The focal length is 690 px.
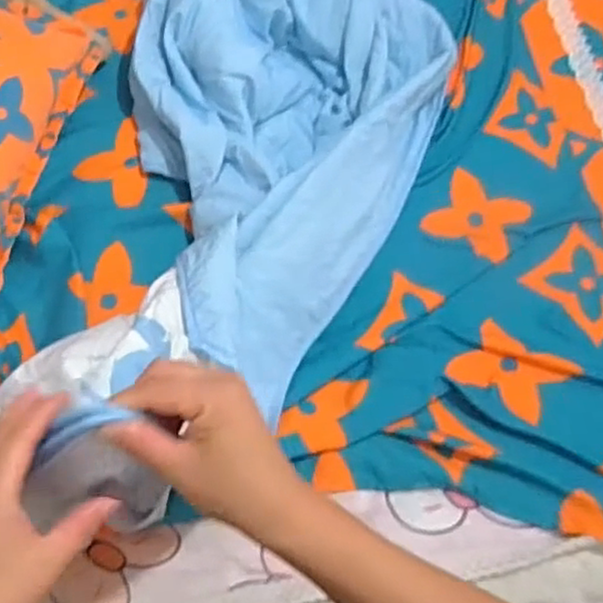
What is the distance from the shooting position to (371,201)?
1055 mm

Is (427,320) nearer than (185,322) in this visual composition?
No

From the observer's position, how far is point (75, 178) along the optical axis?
102.9cm

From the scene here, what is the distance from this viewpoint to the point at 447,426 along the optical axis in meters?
0.99

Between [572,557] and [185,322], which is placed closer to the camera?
[185,322]

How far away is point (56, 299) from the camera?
0.97m

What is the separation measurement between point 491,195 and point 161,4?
0.61m

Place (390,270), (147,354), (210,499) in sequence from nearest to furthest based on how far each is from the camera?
(210,499) < (147,354) < (390,270)

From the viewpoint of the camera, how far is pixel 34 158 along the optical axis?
0.94 metres

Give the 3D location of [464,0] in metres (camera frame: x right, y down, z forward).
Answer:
(0.288, -0.555, 1.317)

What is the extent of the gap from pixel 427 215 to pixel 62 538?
870mm

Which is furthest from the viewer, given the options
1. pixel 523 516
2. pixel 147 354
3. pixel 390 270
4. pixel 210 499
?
pixel 390 270

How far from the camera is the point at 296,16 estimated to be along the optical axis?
1.13 metres

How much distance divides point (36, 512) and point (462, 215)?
886 millimetres

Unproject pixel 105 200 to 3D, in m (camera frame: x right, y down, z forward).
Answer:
(-0.304, -0.157, 1.028)

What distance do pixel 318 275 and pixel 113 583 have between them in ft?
1.56

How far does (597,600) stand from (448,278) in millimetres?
442

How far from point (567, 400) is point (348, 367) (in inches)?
11.32

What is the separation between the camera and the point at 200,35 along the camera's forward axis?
106.4 cm

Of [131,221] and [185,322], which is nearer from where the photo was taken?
[185,322]

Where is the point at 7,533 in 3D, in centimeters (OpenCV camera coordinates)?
(-15.5, 12.2, 35.3)

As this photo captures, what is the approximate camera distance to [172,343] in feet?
2.71

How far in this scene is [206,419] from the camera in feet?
1.24
